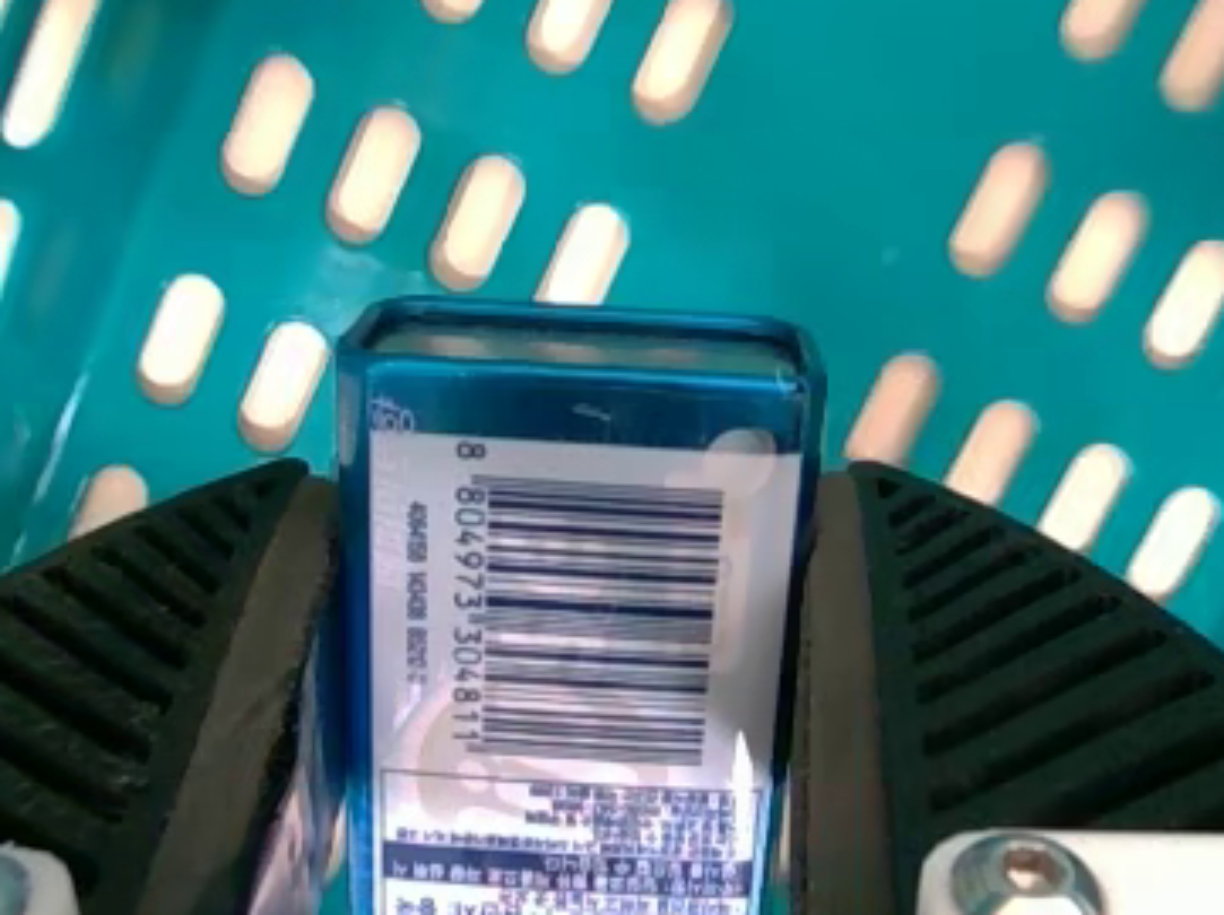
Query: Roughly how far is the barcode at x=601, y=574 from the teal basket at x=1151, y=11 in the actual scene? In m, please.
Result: 0.144 metres
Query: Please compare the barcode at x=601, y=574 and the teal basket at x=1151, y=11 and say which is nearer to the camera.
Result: the barcode
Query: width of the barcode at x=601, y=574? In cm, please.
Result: 2.0 centimetres
